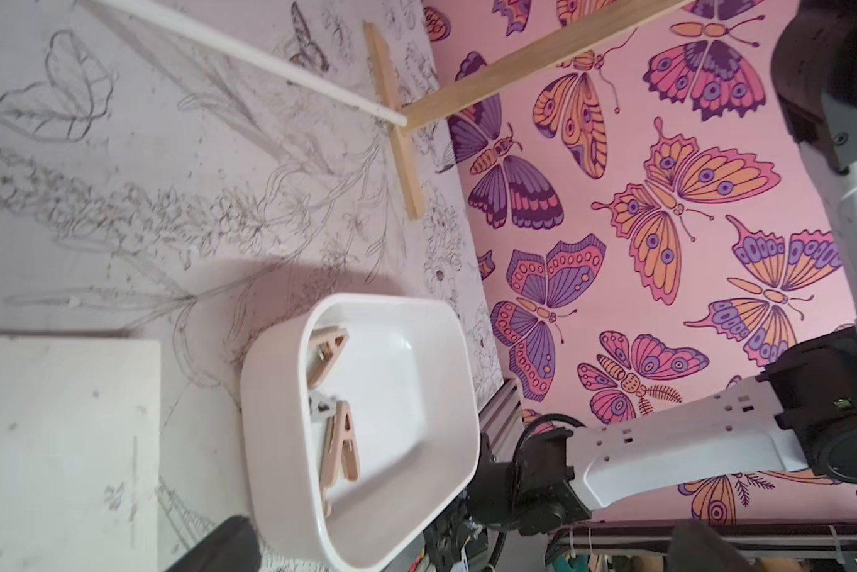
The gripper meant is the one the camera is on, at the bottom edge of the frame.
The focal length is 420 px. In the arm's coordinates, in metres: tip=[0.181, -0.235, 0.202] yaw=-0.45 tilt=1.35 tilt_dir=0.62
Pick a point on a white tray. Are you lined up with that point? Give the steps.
White tray: pixel (400, 374)
Where the gripper would land if lowered vertically: (17, 562)
Gap right in the picture ≈ 0.240 m
Gap up in the picture ≈ 0.166 m
Picture right, in the arm's axes = (cos(yaw), sin(yaw)) = (cos(-0.45), sin(-0.45)) = (0.900, -0.435)
Picture up, in the arm's axes = (-sin(yaw), cos(yaw)) = (0.435, 0.900)
Move = gap right · picture right + gap up · picture up = 0.240 · (0.900, -0.435) + 0.166 · (0.435, 0.900) = (0.288, 0.045) m
Target = tip + move = (0.181, -0.235) + (0.288, 0.045) = (0.469, -0.190) m
Length of the move = √(0.288² + 0.045²) = 0.291 m
Lined up (within 0.02 m)? 0.291 ≥ 0.02, so no
